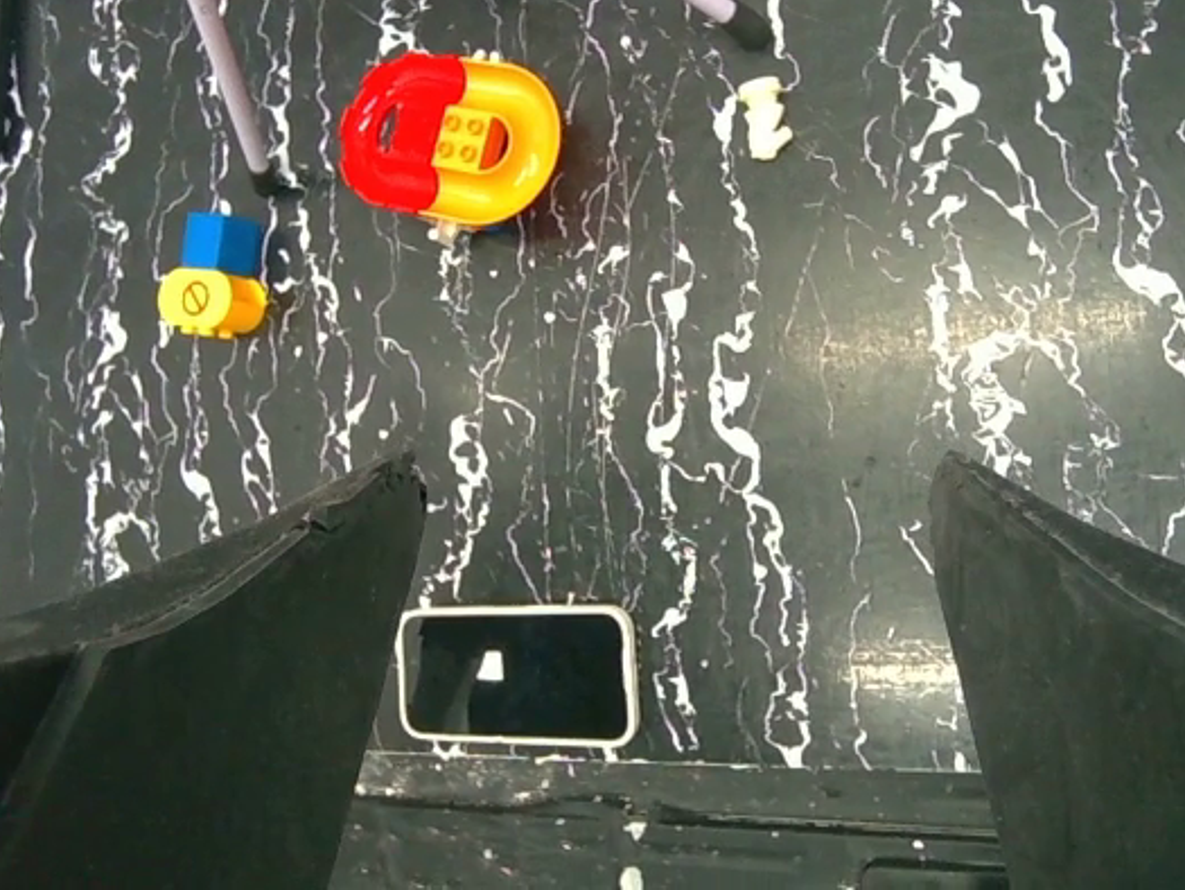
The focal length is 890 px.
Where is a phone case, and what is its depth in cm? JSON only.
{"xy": [518, 737], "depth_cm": 51.0}
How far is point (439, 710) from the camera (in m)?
0.530
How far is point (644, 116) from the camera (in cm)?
52.7
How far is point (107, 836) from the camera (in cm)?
6.9
